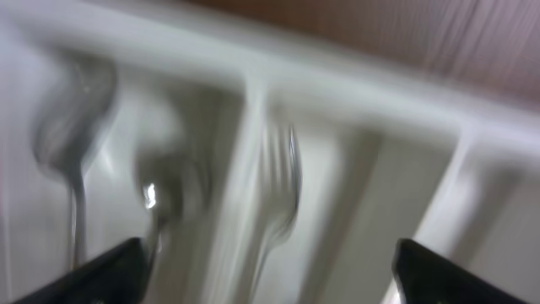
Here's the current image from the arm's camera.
Query: Loading items starting from the right side of the image, is the thin metal utensil @ (282, 165) loaded after or before the shiny metal spoon @ (70, 118)?
Result: before
Query: Of two statements, 'the shiny metal spoon @ (70, 118) is left of the centre' and 'the shiny metal spoon @ (70, 118) is right of the centre', which is true, the first or the second?
Result: the first
Query: Moving your eyes upward from the bottom of the picture, which do you hit first: the thin metal utensil @ (282, 165) or the shiny metal spoon @ (70, 118)?
Result: the thin metal utensil
